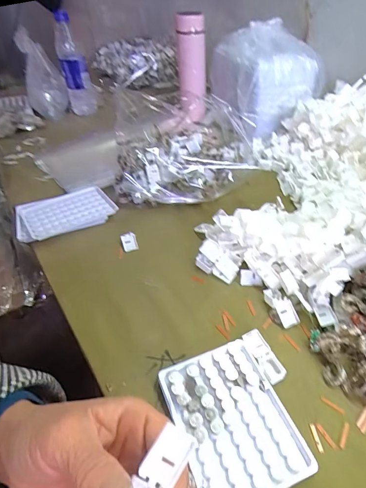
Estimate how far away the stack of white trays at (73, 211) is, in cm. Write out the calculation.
Edge pixels: (15, 227), (114, 202)
True size ≈ 16.3 cm
Size in the image = sqrt((114 - 15)^2 + (227 - 202)^2) = 102 px
Focal length ≈ 340 px
Depth = focal length * true size / size in the image = 340 * 16.3 / 102 = 54.3 cm
